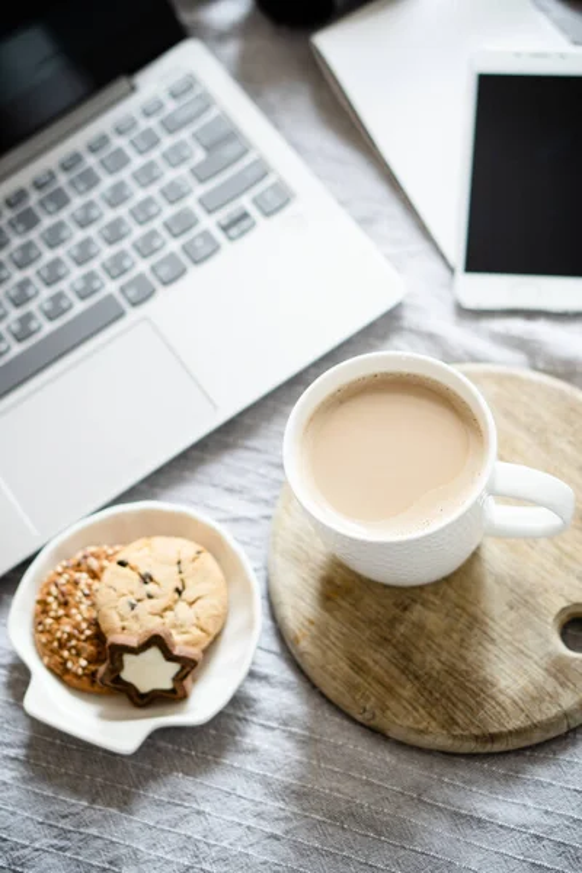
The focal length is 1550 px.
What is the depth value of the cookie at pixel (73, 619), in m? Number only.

0.735

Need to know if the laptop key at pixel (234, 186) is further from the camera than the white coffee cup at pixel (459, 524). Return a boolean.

true

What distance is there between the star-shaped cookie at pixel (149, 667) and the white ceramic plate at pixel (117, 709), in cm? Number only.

3.9

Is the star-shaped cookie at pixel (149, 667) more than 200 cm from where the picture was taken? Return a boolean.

false

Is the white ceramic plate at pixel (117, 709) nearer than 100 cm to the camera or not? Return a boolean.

true

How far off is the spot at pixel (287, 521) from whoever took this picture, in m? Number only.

0.757

